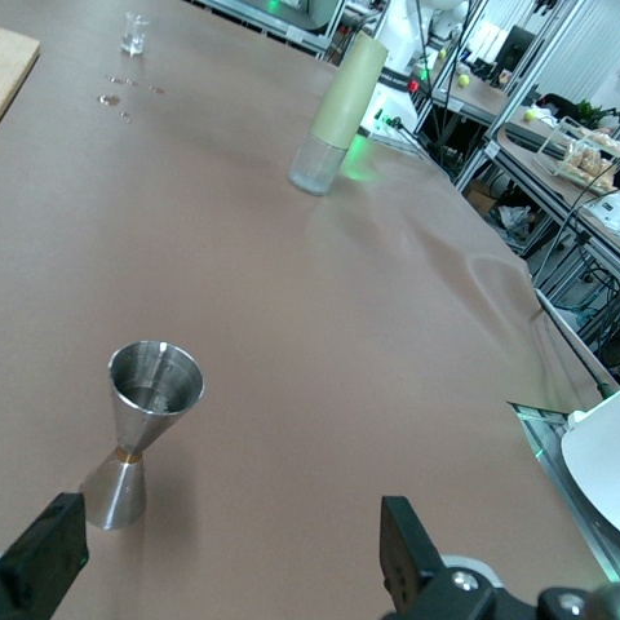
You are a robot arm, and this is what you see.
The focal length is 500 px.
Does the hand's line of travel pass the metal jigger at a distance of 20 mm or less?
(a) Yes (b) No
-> b
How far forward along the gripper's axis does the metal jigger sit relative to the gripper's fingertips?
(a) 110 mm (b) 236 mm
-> a
